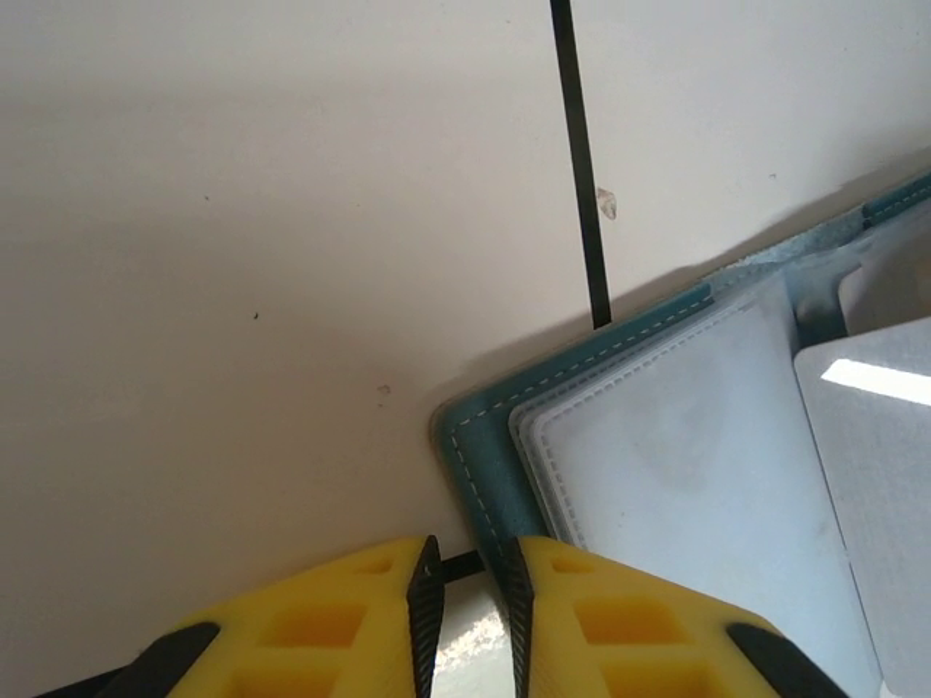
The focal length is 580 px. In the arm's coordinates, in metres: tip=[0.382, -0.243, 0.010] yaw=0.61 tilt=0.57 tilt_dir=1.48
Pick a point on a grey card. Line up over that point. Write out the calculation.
Grey card: pixel (872, 493)
Going straight down, the gripper lands at: (469, 559)
Error right in the picture ≈ 0.082 m
Error up in the picture ≈ 0.005 m
Picture right, in the arm's axes = (cos(yaw), sin(yaw)) = (cos(0.61), sin(0.61)) = (0.820, 0.573)
Picture up, in the arm's axes = (-sin(yaw), cos(yaw)) = (-0.573, 0.820)
Move = error right · picture right + error up · picture up = 0.082 · (0.820, 0.573) + 0.005 · (-0.573, 0.820) = (0.064, 0.051) m
New position = tip + move = (0.382, -0.243) + (0.064, 0.051) = (0.446, -0.192) m
Length of the move = √(0.064² + 0.051²) = 0.082 m
Lined up before moving (within 0.02 m)? 0.082 ≥ 0.02, so no
